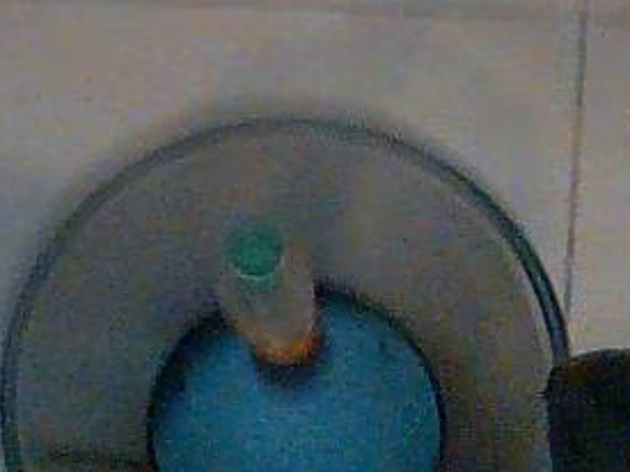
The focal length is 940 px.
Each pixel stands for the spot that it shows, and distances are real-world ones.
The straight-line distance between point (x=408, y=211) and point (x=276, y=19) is 313 millimetres.
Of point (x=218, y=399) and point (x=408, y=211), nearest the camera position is point (x=408, y=211).
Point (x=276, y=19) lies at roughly 724 millimetres from the camera.
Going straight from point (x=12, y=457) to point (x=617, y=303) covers 430 millimetres.
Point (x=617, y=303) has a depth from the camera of 662 millimetres.
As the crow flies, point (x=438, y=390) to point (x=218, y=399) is 151 millimetres.
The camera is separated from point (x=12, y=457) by 402 millimetres.
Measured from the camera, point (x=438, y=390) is 646 millimetres away.
